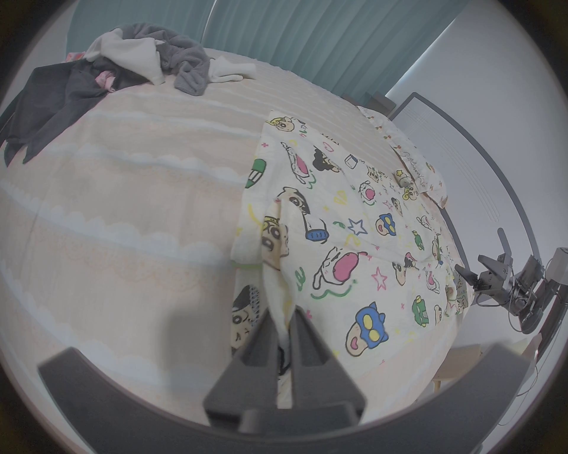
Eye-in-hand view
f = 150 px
distance from the surface at 384,272 to the surface at 321,180?
approx 12.7 cm
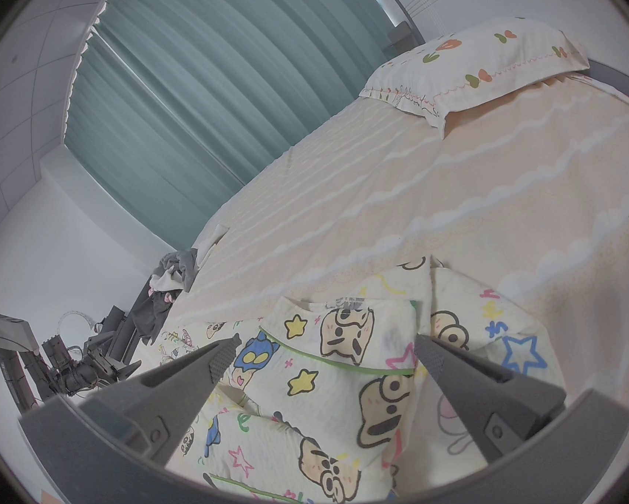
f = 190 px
distance from the surface at 317,314 to the surface at 246,188?
approx 118.6 cm
